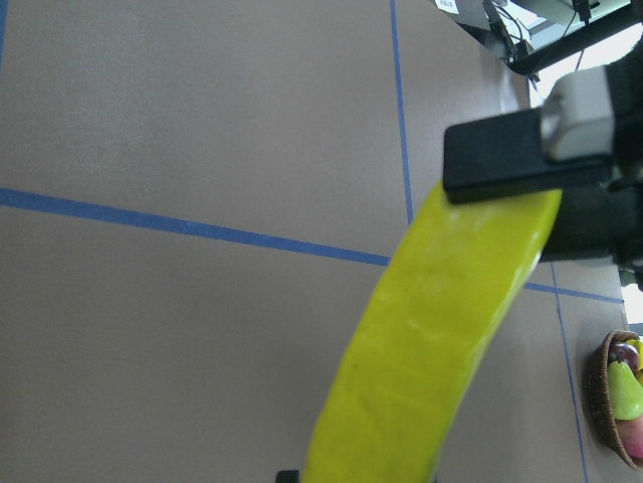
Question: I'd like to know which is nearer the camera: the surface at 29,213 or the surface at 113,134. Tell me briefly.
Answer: the surface at 29,213

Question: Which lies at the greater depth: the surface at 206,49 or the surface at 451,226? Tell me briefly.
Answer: Farther: the surface at 206,49

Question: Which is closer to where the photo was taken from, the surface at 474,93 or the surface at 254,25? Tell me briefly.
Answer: The surface at 254,25, by the look of it.

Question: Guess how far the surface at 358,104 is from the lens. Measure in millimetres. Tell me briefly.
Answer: 502 millimetres, roughly.

